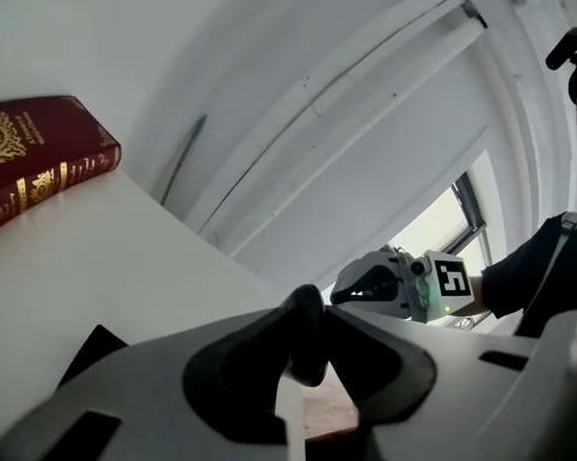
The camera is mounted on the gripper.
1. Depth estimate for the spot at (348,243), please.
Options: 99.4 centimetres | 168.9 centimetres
99.4 centimetres
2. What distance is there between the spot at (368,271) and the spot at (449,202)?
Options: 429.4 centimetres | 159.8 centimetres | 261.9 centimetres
159.8 centimetres
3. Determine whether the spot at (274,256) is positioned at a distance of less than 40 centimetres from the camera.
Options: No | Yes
No
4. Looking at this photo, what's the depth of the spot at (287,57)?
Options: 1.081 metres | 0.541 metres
0.541 metres
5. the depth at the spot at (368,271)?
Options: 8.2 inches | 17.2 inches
8.2 inches
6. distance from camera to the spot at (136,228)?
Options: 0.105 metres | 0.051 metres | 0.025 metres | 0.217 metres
0.217 metres
